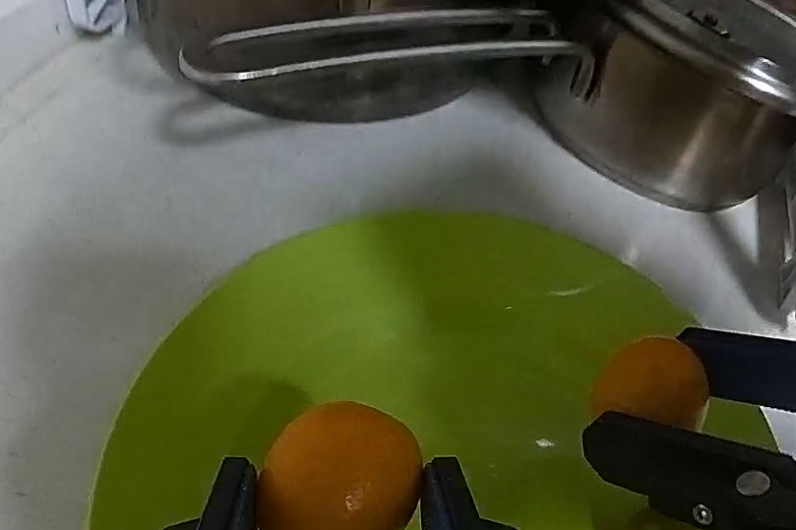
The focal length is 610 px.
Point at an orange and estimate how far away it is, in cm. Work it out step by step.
Position in the image: (342, 471)
Edge pixels: (265, 462), (410, 517)
Apparent size = sqrt((410 - 265)^2 + (517 - 462)^2) = 155 px
Real size: about 3.0 cm
Distance from the camera = focal length * real size / apparent size = 610 * 3.0 / 155 = 11.8 cm
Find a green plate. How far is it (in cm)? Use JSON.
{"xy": [479, 329], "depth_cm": 20.3}
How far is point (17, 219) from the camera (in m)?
0.226
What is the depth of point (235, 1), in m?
0.206
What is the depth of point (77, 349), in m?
0.196
